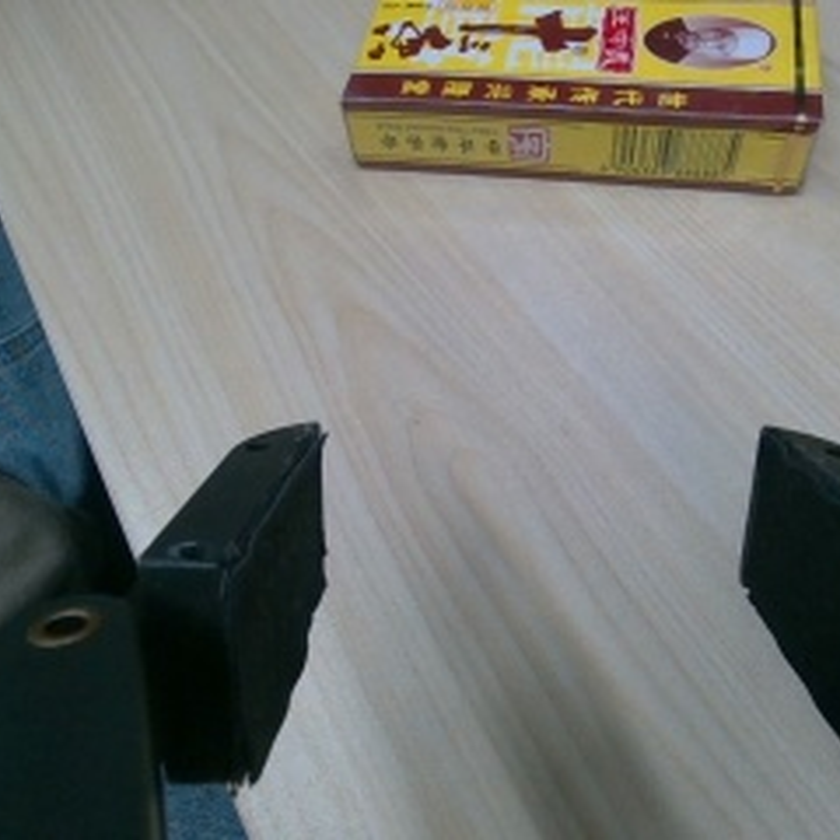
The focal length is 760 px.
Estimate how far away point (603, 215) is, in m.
0.201
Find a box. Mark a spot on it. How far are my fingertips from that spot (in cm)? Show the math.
Where the fingertips would meet: at (521, 464), depth ≈ 11.2 cm
Box: at (645, 92), depth ≈ 19.0 cm
Ahead = object depth − fingertip depth = 19.0 − 11.2 = 7.8 cm
Right of the fingertips ≈ 3.8 cm
Down from the fingertips ≈ -8.9 cm
Total distance = √(ahead² + right² + down²) = √(7.8² + 3.8² + (-8.9)²) = 12.4 cm
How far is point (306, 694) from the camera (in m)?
0.148
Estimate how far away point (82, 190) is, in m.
0.226
